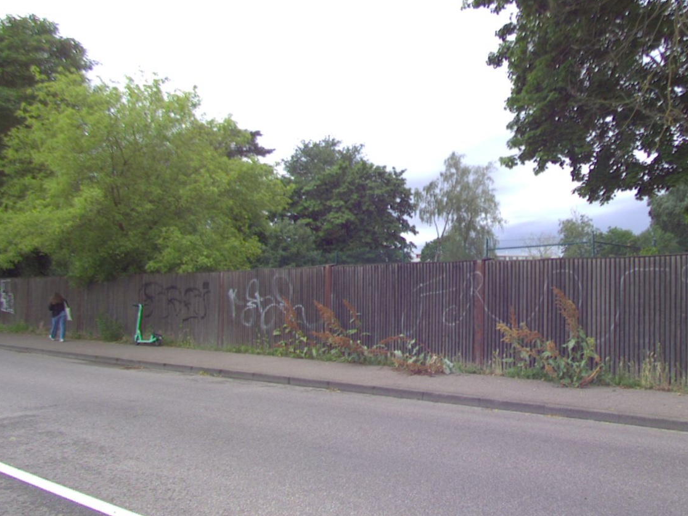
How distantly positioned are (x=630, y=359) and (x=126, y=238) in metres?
14.4

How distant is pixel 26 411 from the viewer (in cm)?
866

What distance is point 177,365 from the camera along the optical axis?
45.1 ft

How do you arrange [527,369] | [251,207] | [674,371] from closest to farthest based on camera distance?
[674,371]
[527,369]
[251,207]

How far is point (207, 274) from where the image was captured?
686 inches

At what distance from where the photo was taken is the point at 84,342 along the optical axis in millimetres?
20371

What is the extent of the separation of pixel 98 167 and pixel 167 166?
11.1 feet

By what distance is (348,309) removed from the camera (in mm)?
13607

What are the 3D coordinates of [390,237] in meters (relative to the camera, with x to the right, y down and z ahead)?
(5.23, -2.18, 68.04)

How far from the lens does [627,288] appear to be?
9.46 m

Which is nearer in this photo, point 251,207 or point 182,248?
point 182,248

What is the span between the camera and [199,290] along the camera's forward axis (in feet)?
57.7

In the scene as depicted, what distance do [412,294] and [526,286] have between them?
2.55 meters

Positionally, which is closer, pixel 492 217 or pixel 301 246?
pixel 301 246

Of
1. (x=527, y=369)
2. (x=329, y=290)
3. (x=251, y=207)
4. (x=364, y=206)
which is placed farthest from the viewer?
(x=364, y=206)

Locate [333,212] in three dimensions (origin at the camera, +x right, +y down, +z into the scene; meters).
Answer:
(-1.03, -4.86, 68.25)

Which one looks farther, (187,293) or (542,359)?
(187,293)

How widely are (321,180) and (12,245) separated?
48.7 meters

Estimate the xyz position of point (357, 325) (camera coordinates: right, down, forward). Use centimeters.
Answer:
(32, 137, 1296)

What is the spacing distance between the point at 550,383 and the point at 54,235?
1286 cm

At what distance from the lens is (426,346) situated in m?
12.1

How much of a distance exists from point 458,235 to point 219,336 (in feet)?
212

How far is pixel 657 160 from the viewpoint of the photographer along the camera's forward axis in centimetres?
1632
